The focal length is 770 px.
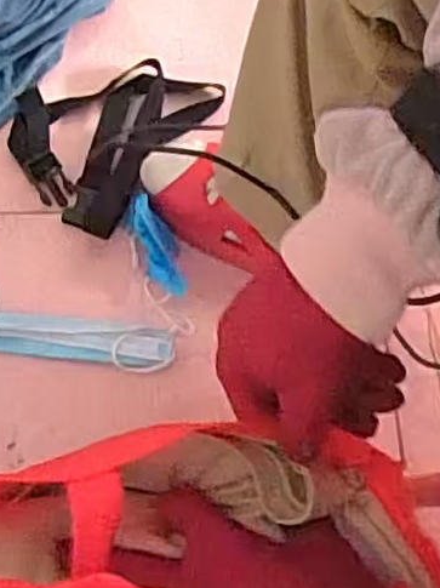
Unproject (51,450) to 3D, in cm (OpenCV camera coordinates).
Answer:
(-13.7, 12.5, 63.0)

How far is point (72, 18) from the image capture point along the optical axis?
27.90 inches

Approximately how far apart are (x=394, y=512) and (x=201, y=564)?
0.098 metres

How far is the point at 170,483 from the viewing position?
41.2cm

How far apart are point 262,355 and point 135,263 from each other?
1.125 feet

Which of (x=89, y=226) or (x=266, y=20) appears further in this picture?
(x=89, y=226)

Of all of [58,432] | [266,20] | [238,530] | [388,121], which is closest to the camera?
[388,121]

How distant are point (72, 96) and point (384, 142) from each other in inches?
19.17

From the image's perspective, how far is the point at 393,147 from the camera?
0.287 meters

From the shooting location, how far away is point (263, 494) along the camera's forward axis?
0.397 m

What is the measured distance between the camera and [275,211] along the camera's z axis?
0.569 meters

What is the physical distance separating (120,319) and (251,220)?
0.146 m

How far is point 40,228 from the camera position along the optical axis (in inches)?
26.41

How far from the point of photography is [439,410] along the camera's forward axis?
2.264ft

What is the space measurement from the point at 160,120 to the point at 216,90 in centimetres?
6.1

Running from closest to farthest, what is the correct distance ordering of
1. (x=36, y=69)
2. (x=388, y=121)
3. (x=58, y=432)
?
(x=388, y=121), (x=58, y=432), (x=36, y=69)

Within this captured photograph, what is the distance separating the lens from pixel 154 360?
648mm

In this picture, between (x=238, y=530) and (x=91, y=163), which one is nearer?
(x=238, y=530)

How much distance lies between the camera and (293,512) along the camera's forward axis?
0.393m

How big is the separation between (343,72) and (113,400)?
34.0 cm

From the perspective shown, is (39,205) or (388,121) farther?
(39,205)

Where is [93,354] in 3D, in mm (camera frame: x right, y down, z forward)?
(-106, 50, 648)

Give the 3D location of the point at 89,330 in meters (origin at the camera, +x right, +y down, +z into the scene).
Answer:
(-0.111, 0.030, 0.647)
